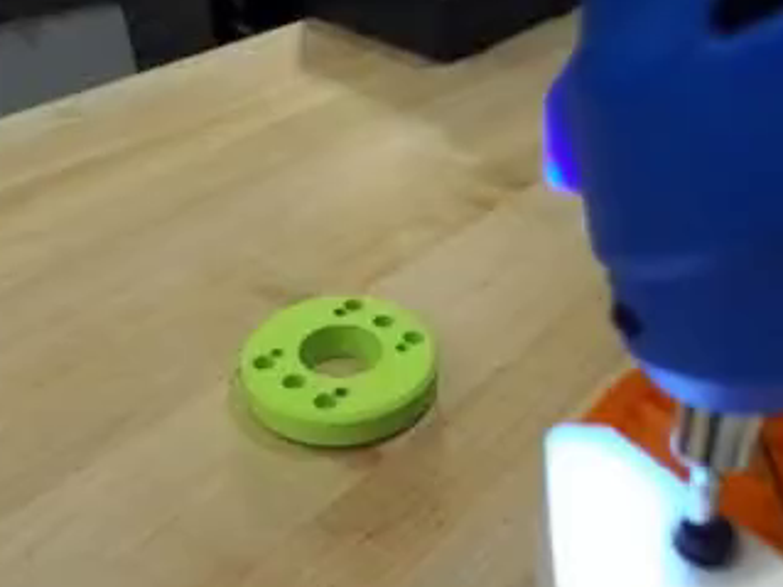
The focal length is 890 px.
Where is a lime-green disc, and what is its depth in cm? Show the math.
Location: (342, 352)
Edge pixels: (239, 372), (435, 372)
Span in pixels = 435 - 239 = 196 px
Actual span ≈ 8.6 cm
Depth = focal length * actual span / span in pixels = 890 * 8.6 / 196 = 39.1 cm
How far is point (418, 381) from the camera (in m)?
0.398
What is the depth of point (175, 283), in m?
0.473
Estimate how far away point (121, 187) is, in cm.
54.4
